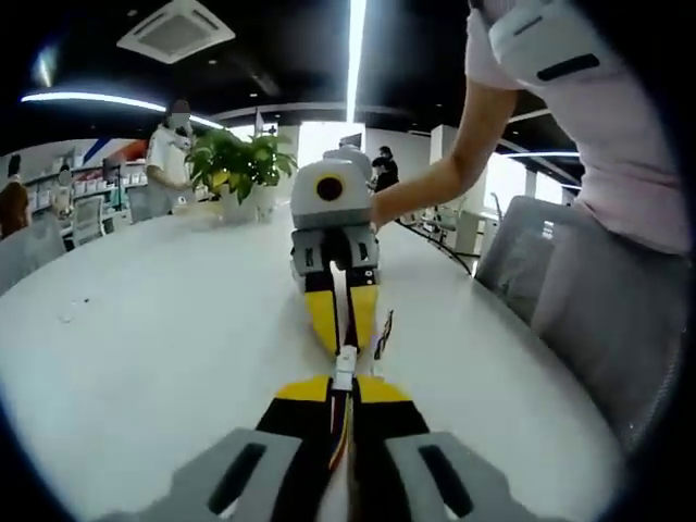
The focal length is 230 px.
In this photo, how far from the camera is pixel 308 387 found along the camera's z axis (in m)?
0.090

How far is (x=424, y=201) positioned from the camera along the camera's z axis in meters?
0.339

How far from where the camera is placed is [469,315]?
0.232 meters

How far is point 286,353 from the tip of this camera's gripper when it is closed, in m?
0.063

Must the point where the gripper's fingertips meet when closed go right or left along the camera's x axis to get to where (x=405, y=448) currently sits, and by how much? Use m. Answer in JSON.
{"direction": "right", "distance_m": 0.019}

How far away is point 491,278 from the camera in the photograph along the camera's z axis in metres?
0.333

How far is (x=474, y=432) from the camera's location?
0.097 m

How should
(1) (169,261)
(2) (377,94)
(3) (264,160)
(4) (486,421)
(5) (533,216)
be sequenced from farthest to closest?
(2) (377,94)
(3) (264,160)
(1) (169,261)
(5) (533,216)
(4) (486,421)

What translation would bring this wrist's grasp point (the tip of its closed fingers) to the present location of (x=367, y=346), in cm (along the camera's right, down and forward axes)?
(1.8, 1.3, 5.7)

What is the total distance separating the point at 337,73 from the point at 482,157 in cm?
415.3

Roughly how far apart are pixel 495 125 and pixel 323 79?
4.398m

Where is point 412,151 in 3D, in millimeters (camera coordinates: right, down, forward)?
(1555, -2814, 4822)

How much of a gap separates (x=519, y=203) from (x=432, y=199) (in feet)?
0.538

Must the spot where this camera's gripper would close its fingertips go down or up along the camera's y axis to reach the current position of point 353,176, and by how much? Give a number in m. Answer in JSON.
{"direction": "up", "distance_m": 0.134}

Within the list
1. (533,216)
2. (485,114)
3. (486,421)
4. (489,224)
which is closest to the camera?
(486,421)

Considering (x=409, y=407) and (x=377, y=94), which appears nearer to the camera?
(x=409, y=407)

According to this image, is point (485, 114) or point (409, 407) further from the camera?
point (485, 114)

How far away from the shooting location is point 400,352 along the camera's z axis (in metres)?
0.175

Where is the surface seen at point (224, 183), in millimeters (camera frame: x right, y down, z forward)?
(-354, -248, 559)

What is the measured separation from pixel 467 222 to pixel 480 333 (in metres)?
3.743

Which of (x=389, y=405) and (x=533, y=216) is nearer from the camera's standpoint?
(x=389, y=405)

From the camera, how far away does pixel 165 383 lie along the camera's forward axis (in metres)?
0.109

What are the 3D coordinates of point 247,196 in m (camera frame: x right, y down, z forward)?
(-0.294, -0.214, 0.603)

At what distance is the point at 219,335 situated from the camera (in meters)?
0.173

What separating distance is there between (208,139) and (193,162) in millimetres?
90

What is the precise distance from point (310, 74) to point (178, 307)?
446.1 cm

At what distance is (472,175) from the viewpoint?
0.326m
